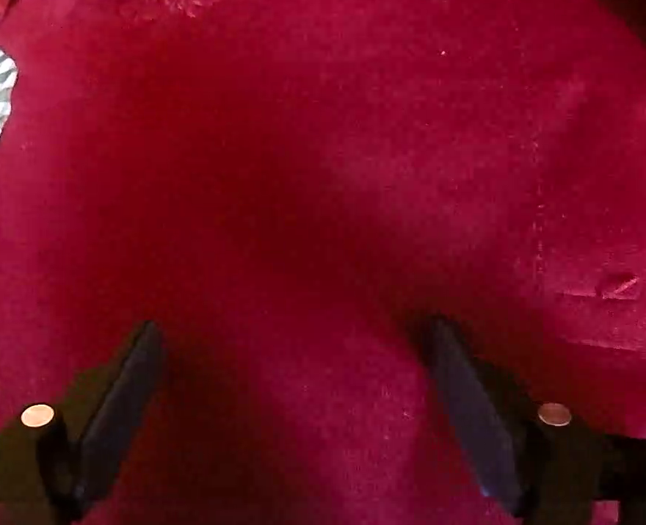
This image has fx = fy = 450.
Give the 3D distance separating pixel (434, 91) and pixel (469, 518).
A. 9.0cm
B. 12.7cm
C. 17.9cm
B
Give the 3D distance separating pixel (46, 432) and pixel (507, 114).
A. 14.8cm
B. 9.8cm
A
Give the 3D distance separating pixel (189, 518) and pixel (331, 365).
A. 2.9cm
B. 5.9cm
B
Pixel (141, 166) and pixel (189, 518): which of them is farther from the lens?
A. pixel (189, 518)
B. pixel (141, 166)
B
